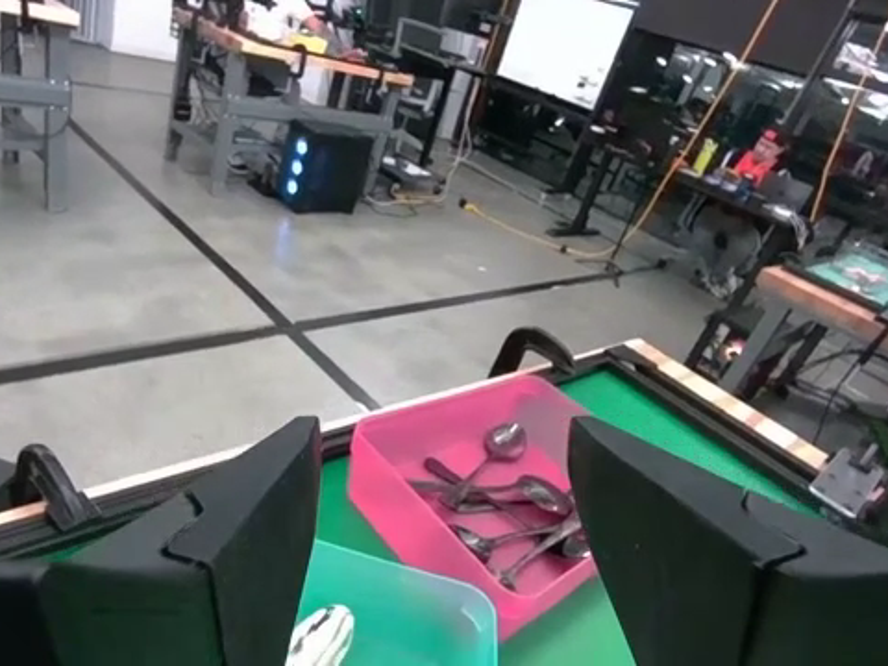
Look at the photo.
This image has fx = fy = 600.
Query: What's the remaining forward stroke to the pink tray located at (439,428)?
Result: 39.2cm
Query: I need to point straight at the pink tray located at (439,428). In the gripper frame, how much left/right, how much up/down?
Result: 3.4cm to the right, 20.9cm down
